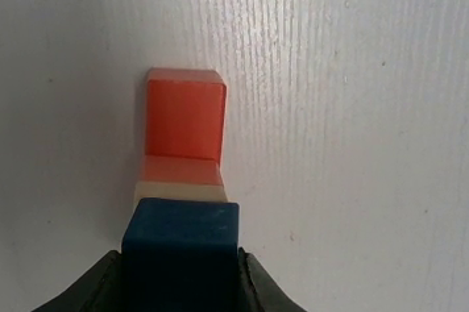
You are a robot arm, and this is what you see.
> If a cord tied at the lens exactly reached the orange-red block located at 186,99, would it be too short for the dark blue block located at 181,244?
no
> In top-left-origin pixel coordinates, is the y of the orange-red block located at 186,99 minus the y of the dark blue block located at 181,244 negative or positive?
negative
